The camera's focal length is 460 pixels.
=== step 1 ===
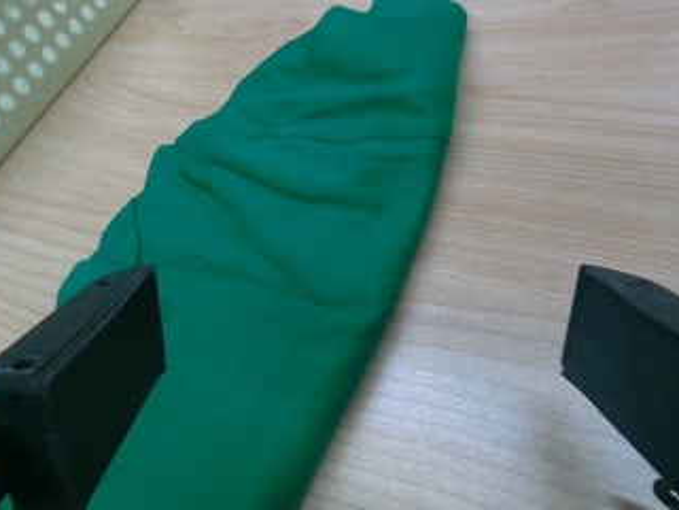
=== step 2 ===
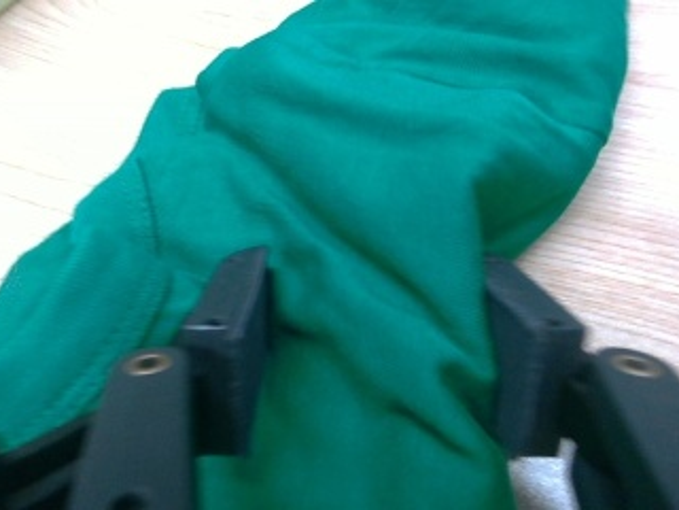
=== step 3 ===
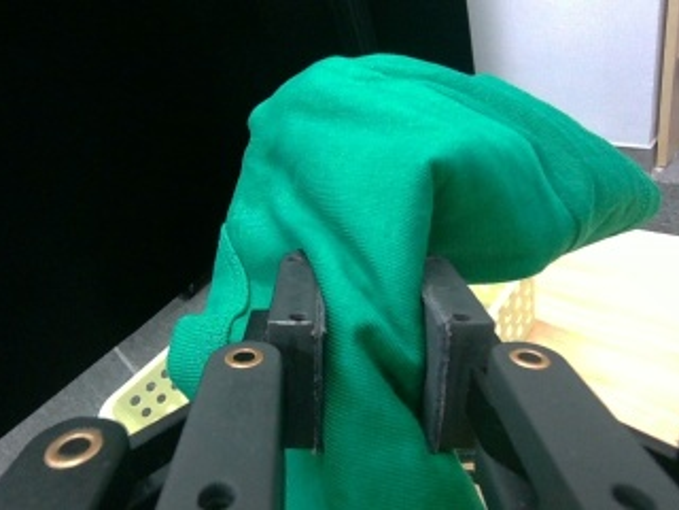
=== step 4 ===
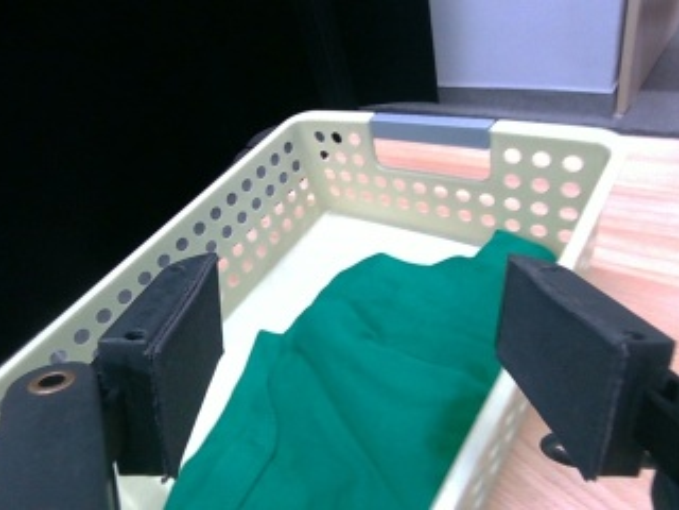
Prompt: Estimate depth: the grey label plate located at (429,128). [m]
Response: 0.274 meters.

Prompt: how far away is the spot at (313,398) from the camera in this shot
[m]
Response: 0.234 meters.

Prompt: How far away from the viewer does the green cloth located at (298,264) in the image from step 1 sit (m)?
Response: 0.165 meters.

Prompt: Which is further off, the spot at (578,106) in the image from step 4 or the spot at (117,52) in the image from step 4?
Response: The spot at (578,106) in the image from step 4.

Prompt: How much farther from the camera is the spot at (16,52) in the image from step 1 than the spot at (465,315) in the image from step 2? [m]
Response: 0.194 meters.

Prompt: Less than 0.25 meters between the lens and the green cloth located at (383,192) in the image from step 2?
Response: Yes.

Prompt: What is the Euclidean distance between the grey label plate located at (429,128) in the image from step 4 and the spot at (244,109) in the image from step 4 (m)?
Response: 1.073 meters.

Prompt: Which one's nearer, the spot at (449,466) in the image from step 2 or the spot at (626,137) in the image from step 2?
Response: The spot at (449,466) in the image from step 2.

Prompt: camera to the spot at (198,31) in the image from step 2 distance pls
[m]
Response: 0.201 meters.

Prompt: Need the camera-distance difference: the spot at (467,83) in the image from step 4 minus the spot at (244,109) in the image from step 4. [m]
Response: 0.323 meters.

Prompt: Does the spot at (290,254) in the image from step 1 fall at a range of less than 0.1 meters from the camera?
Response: No.

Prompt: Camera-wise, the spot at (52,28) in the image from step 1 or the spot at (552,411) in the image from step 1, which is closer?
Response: The spot at (552,411) in the image from step 1.

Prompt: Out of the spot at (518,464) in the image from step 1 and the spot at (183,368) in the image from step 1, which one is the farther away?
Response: The spot at (183,368) in the image from step 1.

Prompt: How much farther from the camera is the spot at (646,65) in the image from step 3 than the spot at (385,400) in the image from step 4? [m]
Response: 1.052 meters.

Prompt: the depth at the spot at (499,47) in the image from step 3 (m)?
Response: 1.493 meters.

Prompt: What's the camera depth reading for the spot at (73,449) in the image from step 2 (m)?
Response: 0.059 meters.

